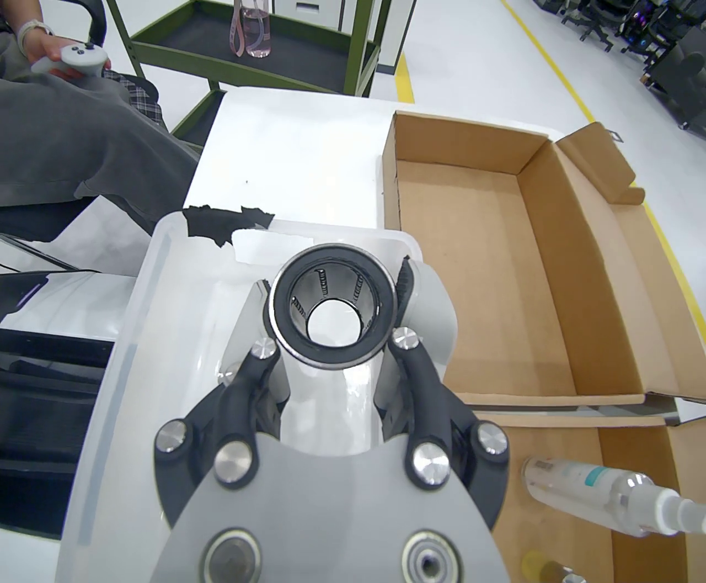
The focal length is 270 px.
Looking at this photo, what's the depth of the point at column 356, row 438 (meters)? ~0.234m
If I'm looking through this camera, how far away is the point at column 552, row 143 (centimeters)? ~32.6cm
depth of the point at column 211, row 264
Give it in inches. ~10.0in
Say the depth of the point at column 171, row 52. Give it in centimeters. ~64.9cm
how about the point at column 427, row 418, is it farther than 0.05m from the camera yes
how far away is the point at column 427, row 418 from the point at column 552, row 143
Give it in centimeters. ~42.2cm
